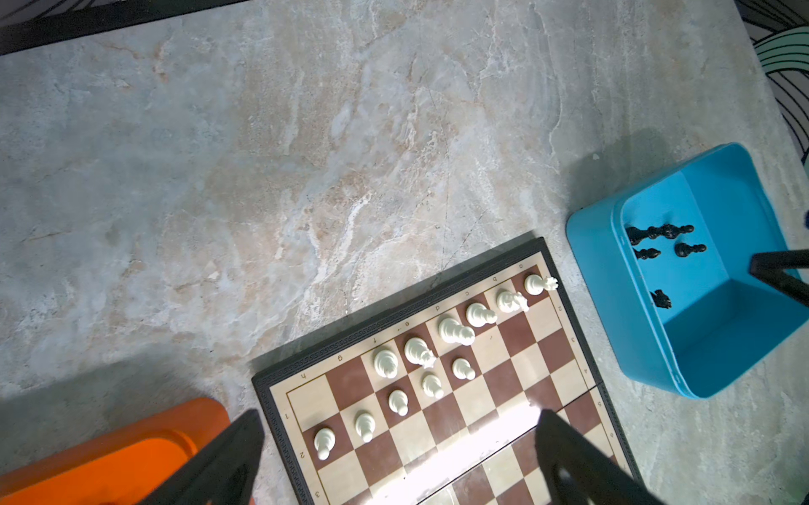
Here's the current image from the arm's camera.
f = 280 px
the small black pawn located at (684, 249) from gripper fingertips	40 cm
gripper-frame in-plane end effector move to the board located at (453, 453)	right by 5 cm, down by 16 cm
the blue tray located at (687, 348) ahead of fingertips along the approach axis	18 cm
the board distance along gripper axis	9 cm
